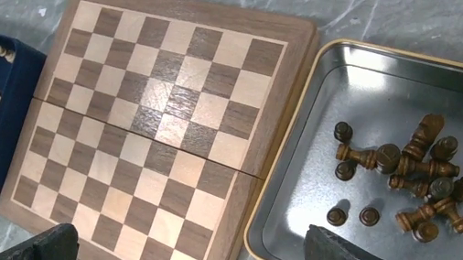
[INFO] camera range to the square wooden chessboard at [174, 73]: 0.39 m
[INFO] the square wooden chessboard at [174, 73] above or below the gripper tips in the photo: above
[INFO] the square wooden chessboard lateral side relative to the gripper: left
